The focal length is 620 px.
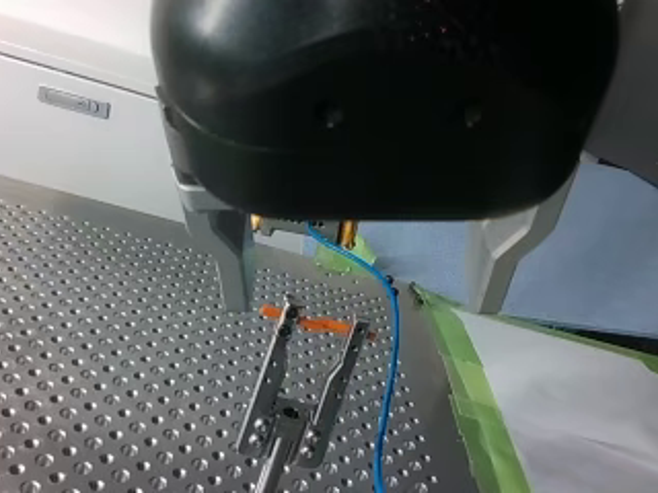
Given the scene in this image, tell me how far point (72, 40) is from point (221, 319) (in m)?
0.846

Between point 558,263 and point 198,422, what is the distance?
2.047 ft

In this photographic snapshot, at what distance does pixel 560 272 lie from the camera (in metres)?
0.846

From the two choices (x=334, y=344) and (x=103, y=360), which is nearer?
(x=103, y=360)

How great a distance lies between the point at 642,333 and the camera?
2.507 feet

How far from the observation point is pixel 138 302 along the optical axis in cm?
49.6

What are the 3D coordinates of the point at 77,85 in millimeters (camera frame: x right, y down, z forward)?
(-423, -271, 1053)

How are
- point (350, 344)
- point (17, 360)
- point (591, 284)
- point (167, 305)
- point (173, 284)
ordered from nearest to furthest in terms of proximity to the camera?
point (350, 344) → point (17, 360) → point (167, 305) → point (173, 284) → point (591, 284)

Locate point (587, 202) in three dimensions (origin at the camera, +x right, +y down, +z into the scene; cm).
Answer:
(42.3, -7.2, 104.2)

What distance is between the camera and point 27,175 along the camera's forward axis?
1.094m

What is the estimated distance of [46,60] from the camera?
1.032m

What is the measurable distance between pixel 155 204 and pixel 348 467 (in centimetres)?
85.3

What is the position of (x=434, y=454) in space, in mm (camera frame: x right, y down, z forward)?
(74, 145, 432)

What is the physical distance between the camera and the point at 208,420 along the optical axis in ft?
1.298

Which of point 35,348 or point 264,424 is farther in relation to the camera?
point 35,348

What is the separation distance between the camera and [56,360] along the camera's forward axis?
1.315 ft

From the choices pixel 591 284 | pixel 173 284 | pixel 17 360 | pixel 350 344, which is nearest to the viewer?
pixel 350 344

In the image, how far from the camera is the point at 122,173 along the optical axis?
111.7cm

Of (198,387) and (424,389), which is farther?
(424,389)

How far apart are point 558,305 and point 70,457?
24.38 inches

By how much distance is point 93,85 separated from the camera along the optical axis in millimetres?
1056

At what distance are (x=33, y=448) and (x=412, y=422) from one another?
256 mm

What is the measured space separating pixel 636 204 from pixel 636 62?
32.8 centimetres
